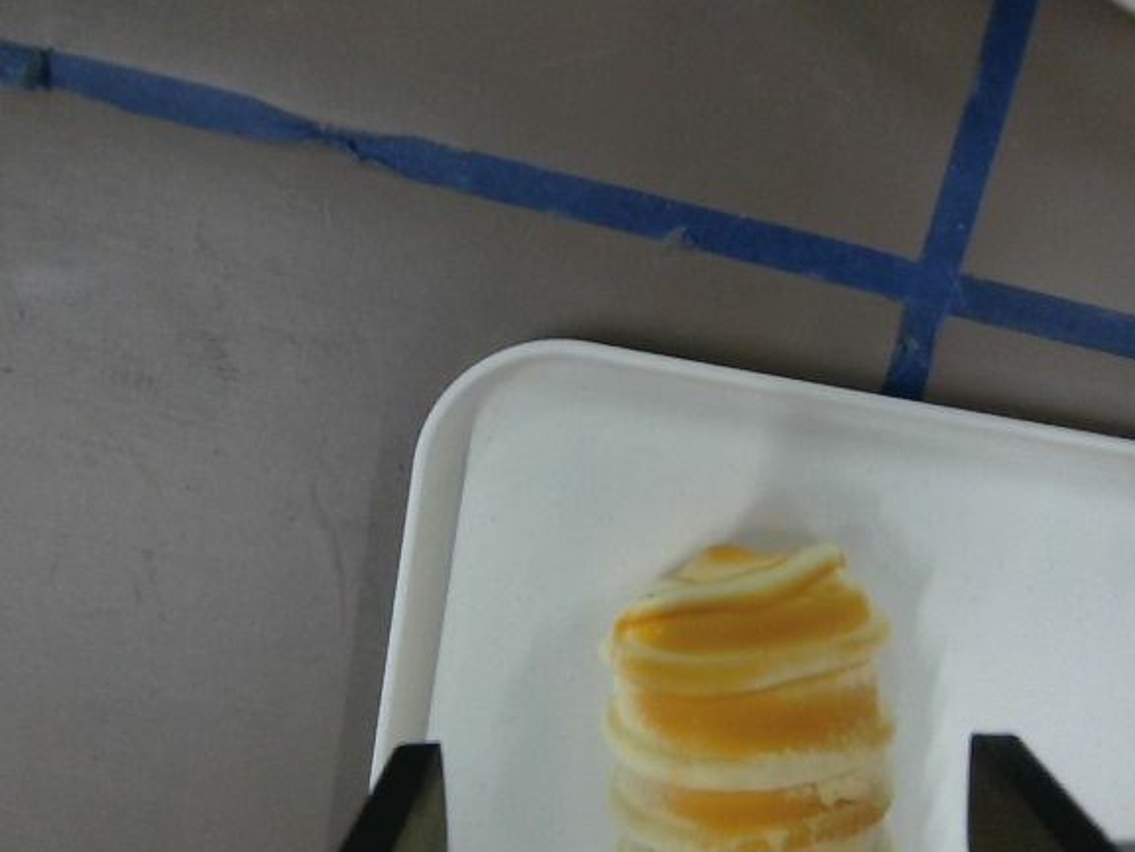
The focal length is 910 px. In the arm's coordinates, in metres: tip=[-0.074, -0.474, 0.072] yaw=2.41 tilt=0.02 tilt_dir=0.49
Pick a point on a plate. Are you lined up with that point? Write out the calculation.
Plate: at (1065, 579)
Spot straight below the gripper: (690, 677)
Offset right in the picture ≈ 0.095 m
Offset up in the picture ≈ 0.010 m
Picture right, in the arm's axes = (cos(yaw), sin(yaw)) = (cos(2.41), sin(2.41)) = (-0.744, 0.668)
Picture up, in the arm's axes = (-sin(yaw), cos(yaw)) = (-0.668, -0.744)
Move = offset right × picture right + offset up × picture up = 0.095 × (-0.744, 0.668) + 0.010 × (-0.668, -0.744) = (-0.077, 0.056) m
Target = tip + move = (-0.074, -0.474) + (-0.077, 0.056) = (-0.151, -0.418) m
Distance to move = √((-0.077)² + 0.056²) = 0.095 m
Lined up (within 0.02 m)? 0.095 ≥ 0.02, so no
